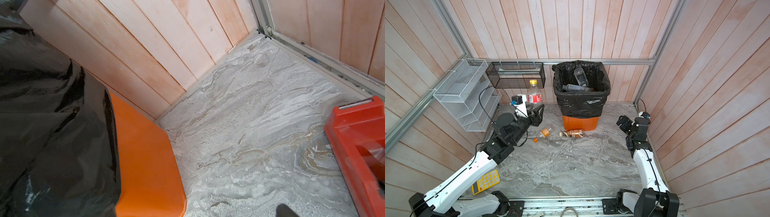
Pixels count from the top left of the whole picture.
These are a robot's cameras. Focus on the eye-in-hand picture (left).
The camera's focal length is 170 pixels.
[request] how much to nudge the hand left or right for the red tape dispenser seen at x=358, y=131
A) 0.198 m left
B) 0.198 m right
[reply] B)
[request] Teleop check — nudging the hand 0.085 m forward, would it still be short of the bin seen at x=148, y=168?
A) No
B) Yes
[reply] B)
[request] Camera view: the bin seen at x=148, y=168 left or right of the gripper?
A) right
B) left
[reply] B)
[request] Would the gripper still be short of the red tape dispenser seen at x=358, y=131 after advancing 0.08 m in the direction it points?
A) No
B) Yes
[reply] B)
